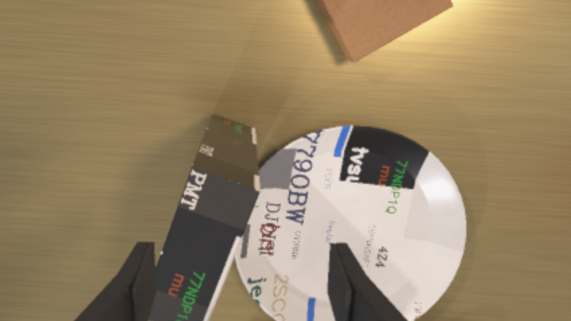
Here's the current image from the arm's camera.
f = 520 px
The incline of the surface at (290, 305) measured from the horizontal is 34 degrees.
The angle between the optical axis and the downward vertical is 15 degrees.
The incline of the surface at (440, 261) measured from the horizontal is 35 degrees.
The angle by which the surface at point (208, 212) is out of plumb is 90 degrees.
